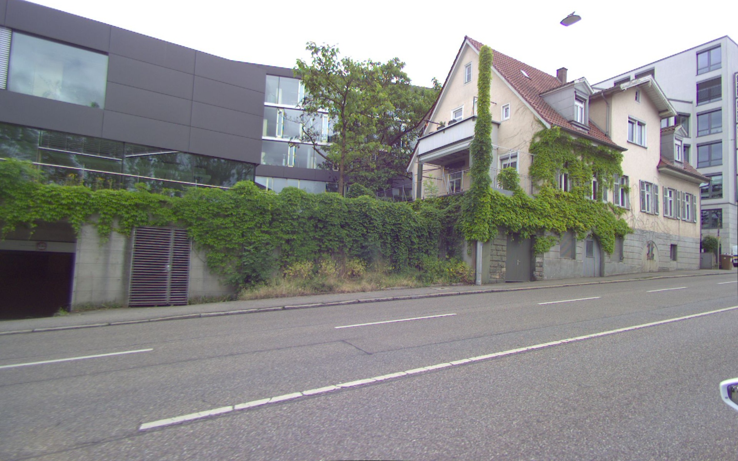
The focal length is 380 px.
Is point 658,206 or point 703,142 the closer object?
point 658,206

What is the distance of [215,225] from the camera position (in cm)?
1158

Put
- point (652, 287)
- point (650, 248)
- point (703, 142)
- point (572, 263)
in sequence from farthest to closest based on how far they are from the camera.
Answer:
point (703, 142)
point (650, 248)
point (572, 263)
point (652, 287)

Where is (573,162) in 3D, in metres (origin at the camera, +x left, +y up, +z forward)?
(-10.11, 3.42, 18.94)

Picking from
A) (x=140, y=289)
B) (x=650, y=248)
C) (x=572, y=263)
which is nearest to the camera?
(x=140, y=289)

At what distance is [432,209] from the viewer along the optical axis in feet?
51.8

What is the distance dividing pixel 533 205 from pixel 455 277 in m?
5.33

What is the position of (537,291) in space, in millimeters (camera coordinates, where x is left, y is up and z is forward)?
(-5460, -1845, 12430)

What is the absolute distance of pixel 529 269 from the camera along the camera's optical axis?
56.5 feet

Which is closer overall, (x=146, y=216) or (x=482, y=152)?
(x=146, y=216)

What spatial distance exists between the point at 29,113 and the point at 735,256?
5021 centimetres

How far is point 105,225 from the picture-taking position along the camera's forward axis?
10278 millimetres

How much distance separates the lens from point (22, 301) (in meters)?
14.9

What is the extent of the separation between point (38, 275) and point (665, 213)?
4160cm

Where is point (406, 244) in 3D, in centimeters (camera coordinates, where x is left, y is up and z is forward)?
(-137, -43, 1507)

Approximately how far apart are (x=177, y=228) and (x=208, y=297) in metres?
2.19

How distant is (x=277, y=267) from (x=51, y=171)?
6572 mm

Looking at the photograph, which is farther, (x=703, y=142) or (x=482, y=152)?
(x=703, y=142)

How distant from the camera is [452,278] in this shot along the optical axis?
587 inches

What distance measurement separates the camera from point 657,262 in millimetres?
23443

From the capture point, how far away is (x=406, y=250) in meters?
15.1

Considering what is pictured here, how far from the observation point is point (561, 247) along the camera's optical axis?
61.5 ft

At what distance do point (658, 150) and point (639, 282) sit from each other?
1466cm
